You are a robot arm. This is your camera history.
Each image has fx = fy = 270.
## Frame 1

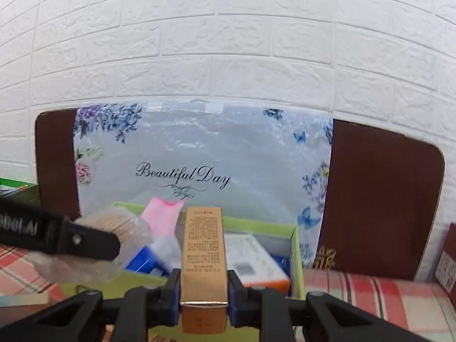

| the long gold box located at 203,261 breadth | 21 millimetres |
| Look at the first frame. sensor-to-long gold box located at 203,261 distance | 130 millimetres |
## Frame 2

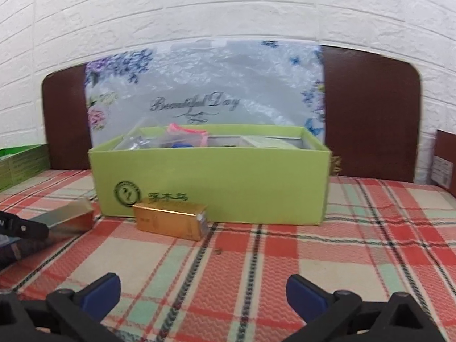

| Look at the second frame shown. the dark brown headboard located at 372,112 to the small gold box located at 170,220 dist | 398 millimetres |
